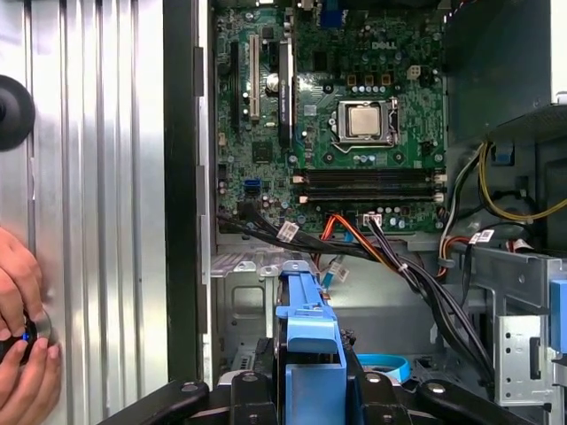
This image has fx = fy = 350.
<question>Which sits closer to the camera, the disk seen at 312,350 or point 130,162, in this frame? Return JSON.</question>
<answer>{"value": "disk seen at 312,350"}</answer>
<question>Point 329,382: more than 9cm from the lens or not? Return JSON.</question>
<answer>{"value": true}</answer>
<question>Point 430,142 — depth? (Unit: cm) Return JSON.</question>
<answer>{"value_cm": 36.8}</answer>
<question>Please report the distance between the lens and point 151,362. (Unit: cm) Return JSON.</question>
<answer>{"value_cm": 39.2}</answer>
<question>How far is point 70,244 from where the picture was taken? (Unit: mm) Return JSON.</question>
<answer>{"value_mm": 392}</answer>
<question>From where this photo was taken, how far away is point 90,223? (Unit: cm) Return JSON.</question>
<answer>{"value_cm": 39.2}</answer>
